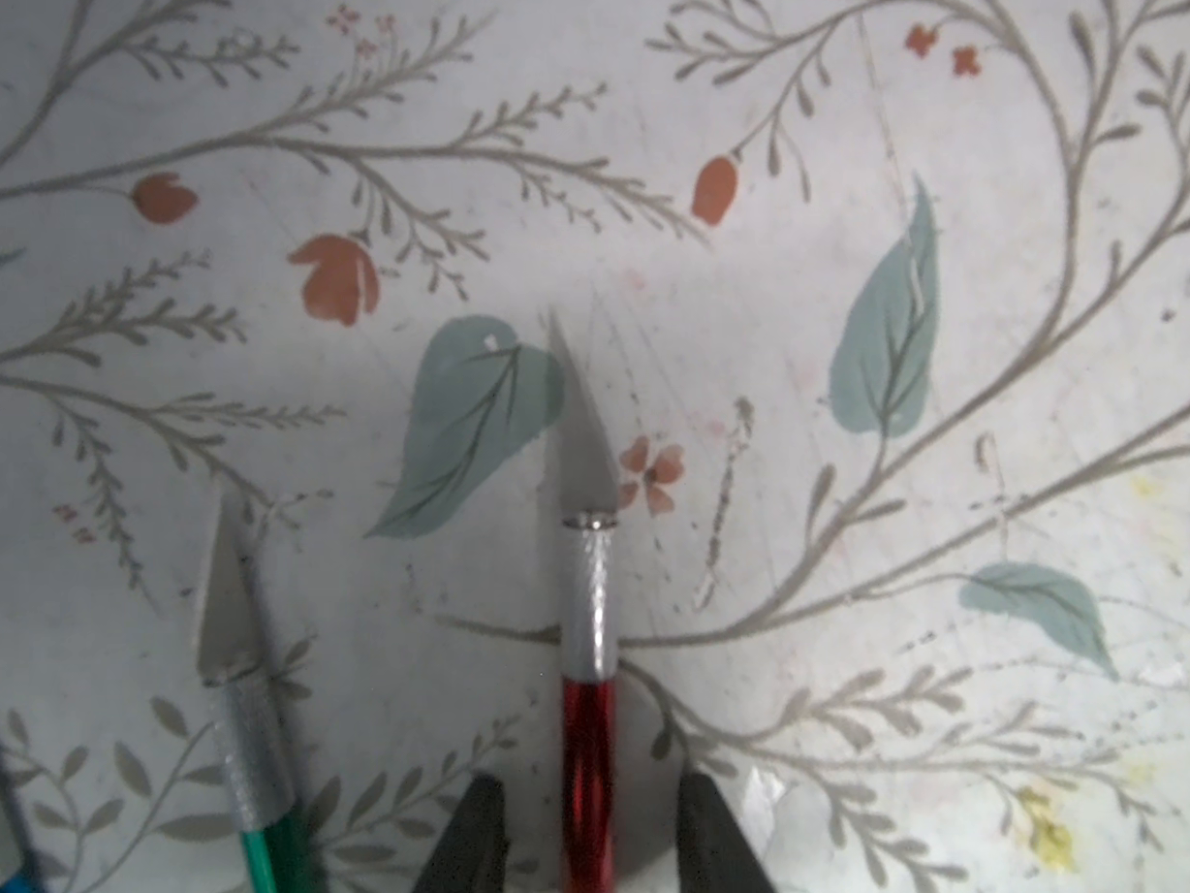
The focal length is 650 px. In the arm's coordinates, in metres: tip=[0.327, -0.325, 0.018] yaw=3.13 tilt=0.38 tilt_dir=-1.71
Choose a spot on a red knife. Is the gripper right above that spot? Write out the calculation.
Red knife: at (585, 853)
Spot straight below the gripper: (586, 807)
Error right in the image ≈ 0.000 m
Error up in the image ≈ -0.006 m
Image right, in the arm's axes = (cos(yaw), sin(yaw)) = (cos(3.13), sin(3.13)) = (-1.000, 0.012)
Image up, in the arm's axes = (-sin(yaw), cos(yaw)) = (-0.012, -1.000)
Move = error right × image right + error up × image up = 0.000 × (-1.000, 0.012) + (-0.006) × (-0.012, -1.000) = (0.000, 0.006) m
New position = tip + move = (0.327, -0.325) + (0.000, 0.006) = (0.327, -0.319) m
Length of the move = √(0.000² + 0.006²) = 0.006 m
Lined up (within 0.02 m)? 0.006 < 0.02, so yes
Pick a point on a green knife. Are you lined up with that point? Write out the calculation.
Green knife: at (280, 877)
Spot straight below the gripper: (586, 807)
Error right in the image ≈ -0.043 m
Error up in the image ≈ -0.006 m
Image right, in the arm's axes = (cos(yaw), sin(yaw)) = (cos(3.13), sin(3.13)) = (-1.000, 0.012)
Image up, in the arm's axes = (-sin(yaw), cos(yaw)) = (-0.012, -1.000)
Move = error right × image right + error up × image up = -0.043 × (-1.000, 0.012) + (-0.006) × (-0.012, -1.000) = (0.043, 0.005) m
New position = tip + move = (0.327, -0.325) + (0.043, 0.005) = (0.370, -0.320) m
Length of the move = √(0.043² + 0.005²) = 0.043 m
Lined up (within 0.02 m)? 0.043 ≥ 0.02, so no
